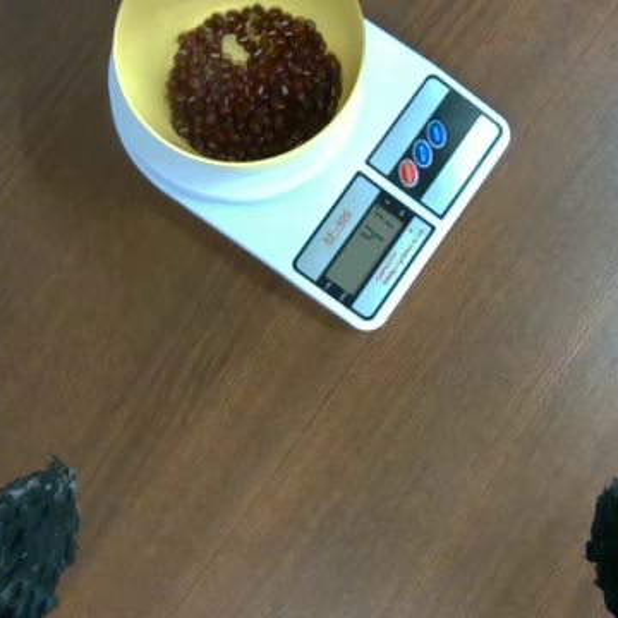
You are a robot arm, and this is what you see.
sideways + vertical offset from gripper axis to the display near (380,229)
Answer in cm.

right: 2.1 cm, down: 2.7 cm

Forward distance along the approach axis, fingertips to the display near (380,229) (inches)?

9.3 in

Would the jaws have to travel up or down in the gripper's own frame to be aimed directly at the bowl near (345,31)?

up

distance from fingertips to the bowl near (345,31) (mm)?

250 mm

